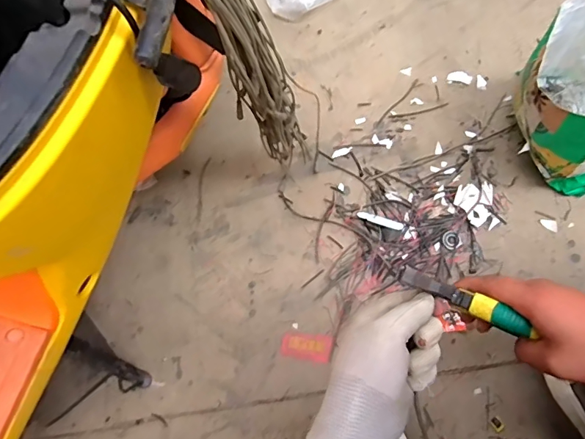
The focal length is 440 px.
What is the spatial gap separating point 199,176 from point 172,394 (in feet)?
1.373

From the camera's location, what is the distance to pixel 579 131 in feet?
2.001

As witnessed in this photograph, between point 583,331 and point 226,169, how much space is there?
2.435ft

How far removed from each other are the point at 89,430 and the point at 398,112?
2.708 ft

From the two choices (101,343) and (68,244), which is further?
(101,343)

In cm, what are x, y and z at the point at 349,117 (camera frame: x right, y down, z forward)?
(12.3, -21.2, 92.1)

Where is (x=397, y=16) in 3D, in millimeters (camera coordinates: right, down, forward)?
(238, -453, 982)

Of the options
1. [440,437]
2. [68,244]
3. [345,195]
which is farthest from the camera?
[345,195]

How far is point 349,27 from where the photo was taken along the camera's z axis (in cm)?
99.5

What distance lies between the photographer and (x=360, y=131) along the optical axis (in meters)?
0.908

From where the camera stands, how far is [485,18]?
93.6cm

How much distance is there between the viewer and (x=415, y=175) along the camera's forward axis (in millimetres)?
860

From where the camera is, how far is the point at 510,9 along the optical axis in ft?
3.040

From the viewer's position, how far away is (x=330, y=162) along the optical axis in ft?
2.945

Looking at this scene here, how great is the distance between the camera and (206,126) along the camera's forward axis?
0.966 metres

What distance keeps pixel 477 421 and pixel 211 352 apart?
0.482m

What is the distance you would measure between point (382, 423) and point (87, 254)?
47.8 cm

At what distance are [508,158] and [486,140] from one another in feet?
0.188

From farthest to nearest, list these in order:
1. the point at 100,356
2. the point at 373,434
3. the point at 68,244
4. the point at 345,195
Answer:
the point at 345,195 > the point at 100,356 > the point at 68,244 > the point at 373,434

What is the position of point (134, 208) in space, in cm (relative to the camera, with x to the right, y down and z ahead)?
(-31.2, -2.1, 93.9)

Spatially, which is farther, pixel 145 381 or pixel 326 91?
pixel 326 91

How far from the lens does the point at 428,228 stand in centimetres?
81.8
